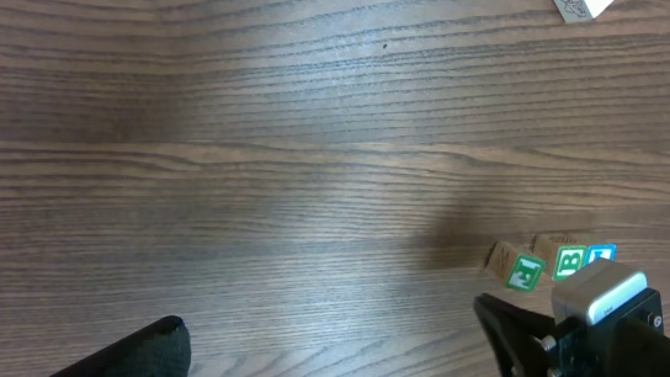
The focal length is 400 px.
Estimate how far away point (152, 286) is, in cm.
26.6
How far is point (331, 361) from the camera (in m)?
0.326
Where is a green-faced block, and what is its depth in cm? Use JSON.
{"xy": [528, 269], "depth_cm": 32.0}
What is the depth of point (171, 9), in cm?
22.5
